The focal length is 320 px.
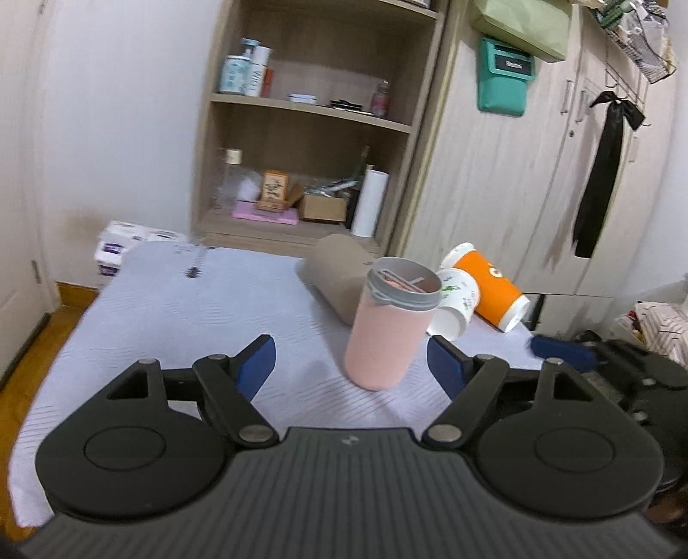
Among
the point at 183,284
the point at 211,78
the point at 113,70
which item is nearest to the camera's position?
the point at 183,284

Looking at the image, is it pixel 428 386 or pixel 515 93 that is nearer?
pixel 428 386

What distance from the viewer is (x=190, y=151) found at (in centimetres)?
92.4

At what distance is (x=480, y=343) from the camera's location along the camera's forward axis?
382mm

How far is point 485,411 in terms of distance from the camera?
0.066 metres

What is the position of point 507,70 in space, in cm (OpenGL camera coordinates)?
(34.3, 41.8, -53.5)

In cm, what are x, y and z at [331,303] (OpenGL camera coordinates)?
(-1.9, -4.4, -36.5)

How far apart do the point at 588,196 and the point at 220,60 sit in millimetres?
969

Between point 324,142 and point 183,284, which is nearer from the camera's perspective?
point 183,284

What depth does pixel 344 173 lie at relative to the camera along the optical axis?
3.207 feet

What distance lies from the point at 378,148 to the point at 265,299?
2.211ft

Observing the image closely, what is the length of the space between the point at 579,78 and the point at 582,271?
663 millimetres

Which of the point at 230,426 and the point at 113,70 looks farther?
the point at 113,70

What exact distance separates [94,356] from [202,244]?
532 mm

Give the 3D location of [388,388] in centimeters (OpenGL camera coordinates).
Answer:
(3.8, -11.3, -27.8)

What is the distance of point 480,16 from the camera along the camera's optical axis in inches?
17.92

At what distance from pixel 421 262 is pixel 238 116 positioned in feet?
2.175

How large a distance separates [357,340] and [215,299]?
0.583 feet

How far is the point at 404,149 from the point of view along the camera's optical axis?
0.710 m

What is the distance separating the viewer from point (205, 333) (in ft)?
0.952

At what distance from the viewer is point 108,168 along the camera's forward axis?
880 mm

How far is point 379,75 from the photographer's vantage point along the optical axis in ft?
2.772

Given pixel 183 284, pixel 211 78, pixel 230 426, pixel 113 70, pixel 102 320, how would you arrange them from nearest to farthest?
pixel 230 426 → pixel 102 320 → pixel 183 284 → pixel 211 78 → pixel 113 70
